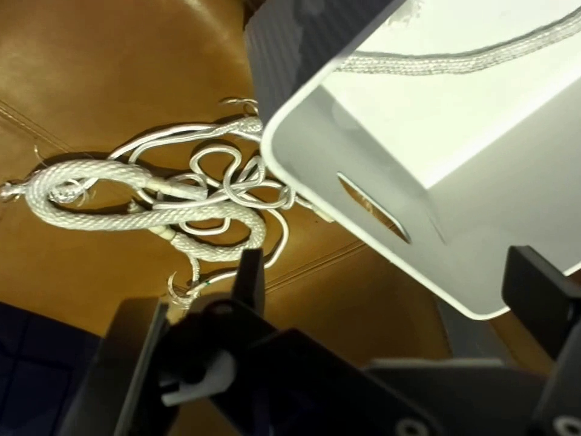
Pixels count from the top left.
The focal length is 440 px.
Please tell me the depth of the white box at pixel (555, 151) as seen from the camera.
16.2 inches
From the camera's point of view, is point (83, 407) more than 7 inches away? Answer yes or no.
No
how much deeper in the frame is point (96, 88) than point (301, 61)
5.6 inches
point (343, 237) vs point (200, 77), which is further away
Point (343, 237)
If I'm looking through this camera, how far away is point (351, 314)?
19.8 inches
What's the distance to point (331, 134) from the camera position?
14.8 inches
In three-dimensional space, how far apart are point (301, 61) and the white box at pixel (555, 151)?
11.9 inches
